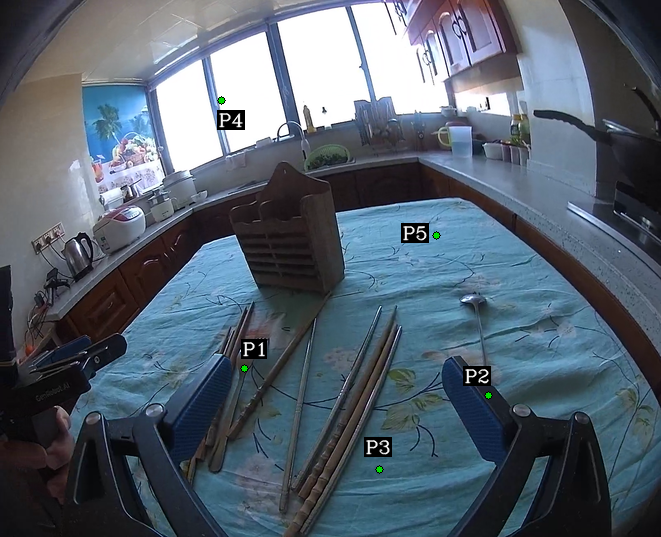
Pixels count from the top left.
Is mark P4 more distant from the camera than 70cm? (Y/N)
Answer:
Y
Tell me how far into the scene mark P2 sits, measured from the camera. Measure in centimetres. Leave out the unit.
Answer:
7.0
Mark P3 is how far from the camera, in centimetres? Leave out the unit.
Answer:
14.9
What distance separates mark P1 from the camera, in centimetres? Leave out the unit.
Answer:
25.9
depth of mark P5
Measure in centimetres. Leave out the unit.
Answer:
44.8
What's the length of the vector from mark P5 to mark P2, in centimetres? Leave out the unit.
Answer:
42.2
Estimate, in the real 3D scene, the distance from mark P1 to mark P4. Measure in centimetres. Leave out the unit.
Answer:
238.0
